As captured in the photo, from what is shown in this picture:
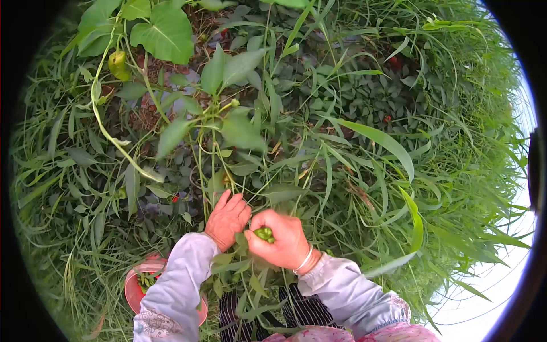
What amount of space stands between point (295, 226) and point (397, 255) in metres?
0.33

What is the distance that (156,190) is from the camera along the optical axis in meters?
0.41

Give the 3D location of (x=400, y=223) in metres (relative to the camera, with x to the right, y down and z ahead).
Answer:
(0.348, 0.146, 0.381)

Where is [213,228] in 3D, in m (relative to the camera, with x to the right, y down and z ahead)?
(-0.133, 0.121, 0.342)

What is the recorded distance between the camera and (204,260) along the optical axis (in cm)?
29.1

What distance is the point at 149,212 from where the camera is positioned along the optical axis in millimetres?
546

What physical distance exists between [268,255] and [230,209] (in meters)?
0.16

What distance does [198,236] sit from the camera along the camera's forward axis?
31.0 cm

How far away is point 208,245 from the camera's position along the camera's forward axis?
311mm

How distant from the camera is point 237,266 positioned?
0.999 feet

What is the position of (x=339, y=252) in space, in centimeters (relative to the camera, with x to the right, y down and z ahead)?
(21.6, 27.5, 51.9)

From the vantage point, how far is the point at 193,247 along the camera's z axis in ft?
0.98

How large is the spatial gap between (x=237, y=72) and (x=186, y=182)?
362mm

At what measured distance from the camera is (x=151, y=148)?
0.46 m

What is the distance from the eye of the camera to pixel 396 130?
44.0 centimetres
